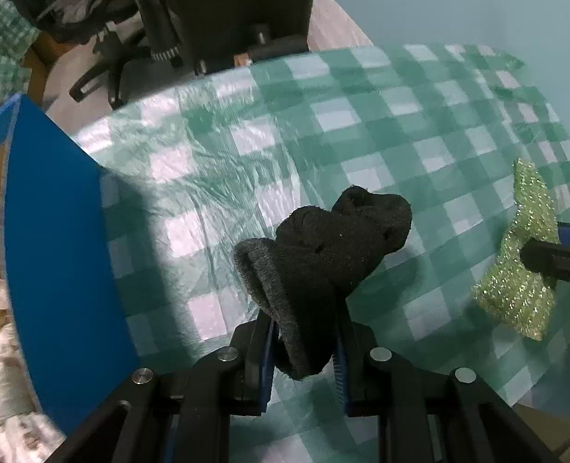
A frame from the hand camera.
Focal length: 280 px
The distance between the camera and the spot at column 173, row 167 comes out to 21 cm.
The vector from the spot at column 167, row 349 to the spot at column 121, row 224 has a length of 10 cm.
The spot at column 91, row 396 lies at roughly 10 cm from the camera.
